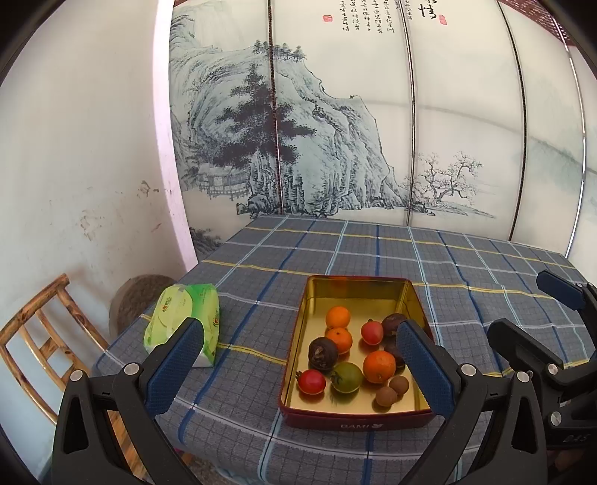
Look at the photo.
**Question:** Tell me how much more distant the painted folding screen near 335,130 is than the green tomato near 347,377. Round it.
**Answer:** The depth offset of the painted folding screen near 335,130 relative to the green tomato near 347,377 is 48 centimeters.

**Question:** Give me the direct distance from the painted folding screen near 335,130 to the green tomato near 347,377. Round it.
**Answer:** The painted folding screen near 335,130 and the green tomato near 347,377 sit about 75 centimeters from each other.

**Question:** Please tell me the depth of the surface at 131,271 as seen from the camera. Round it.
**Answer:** By my estimate, the surface at 131,271 is 80 centimeters from the camera.

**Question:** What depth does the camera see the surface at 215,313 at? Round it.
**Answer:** The estimated depth of the surface at 215,313 from the camera is 32 centimeters.

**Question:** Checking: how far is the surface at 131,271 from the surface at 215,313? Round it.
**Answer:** Straight-line distance, the surface at 131,271 to the surface at 215,313: 77 centimeters.

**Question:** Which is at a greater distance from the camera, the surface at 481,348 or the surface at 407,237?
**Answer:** Out of the surface at 481,348 and the surface at 407,237, the one further from the camera is the surface at 407,237.

